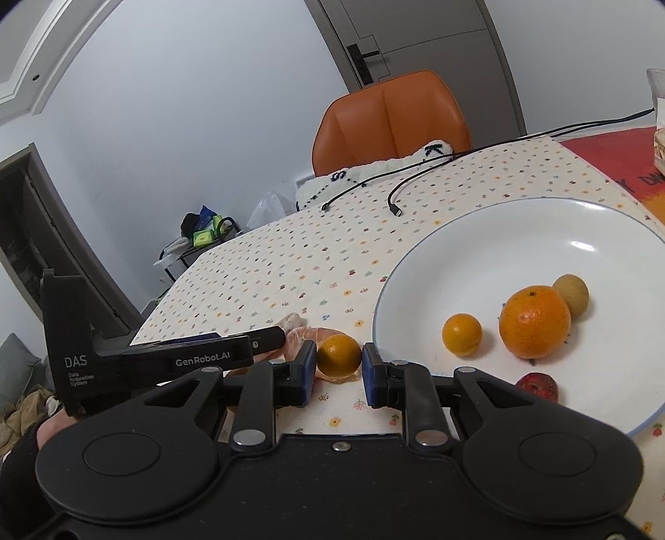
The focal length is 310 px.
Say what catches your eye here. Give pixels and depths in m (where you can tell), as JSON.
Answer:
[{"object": "white plate", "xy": [540, 224], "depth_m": 0.207}, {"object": "kiwi", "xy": [572, 293], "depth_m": 0.145}, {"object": "small orange kumquat", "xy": [339, 355], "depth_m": 0.130}, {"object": "red lychee", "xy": [537, 386]}]

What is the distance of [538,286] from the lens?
0.482 feet

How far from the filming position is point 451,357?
0.178 m

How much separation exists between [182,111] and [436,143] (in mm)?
1622

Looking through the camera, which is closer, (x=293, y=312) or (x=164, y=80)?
(x=293, y=312)

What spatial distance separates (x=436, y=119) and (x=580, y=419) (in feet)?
2.568

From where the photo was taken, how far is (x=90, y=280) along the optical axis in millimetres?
2155

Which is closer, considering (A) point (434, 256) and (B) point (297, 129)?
(A) point (434, 256)

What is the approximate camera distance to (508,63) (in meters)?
1.171

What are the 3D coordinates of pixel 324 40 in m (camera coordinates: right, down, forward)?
(-0.088, -1.208, 1.273)

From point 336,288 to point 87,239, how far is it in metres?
2.860

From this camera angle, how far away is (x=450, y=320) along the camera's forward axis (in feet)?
0.570

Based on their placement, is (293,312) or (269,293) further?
(269,293)

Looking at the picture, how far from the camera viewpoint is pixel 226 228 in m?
1.856

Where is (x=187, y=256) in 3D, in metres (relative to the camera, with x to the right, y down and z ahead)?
(-1.038, -0.123, 1.905)

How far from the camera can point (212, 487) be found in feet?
0.134

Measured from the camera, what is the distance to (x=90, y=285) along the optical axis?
7.072ft

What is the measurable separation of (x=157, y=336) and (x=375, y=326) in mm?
364
